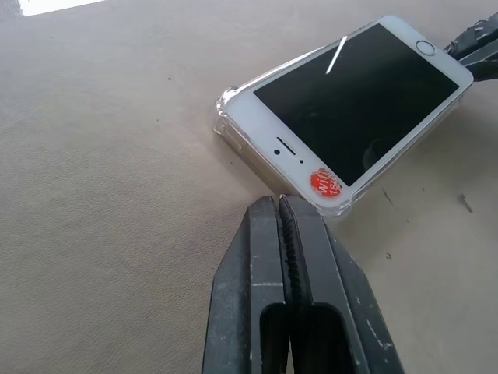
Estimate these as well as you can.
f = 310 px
Prompt: Could you tell me the width of the orange sticker near 324,182?
Response: It's about 0.4 inches across.

Prompt: Depth reading at the orange sticker near 324,182?
Response: Somewhere near 4.2 inches.

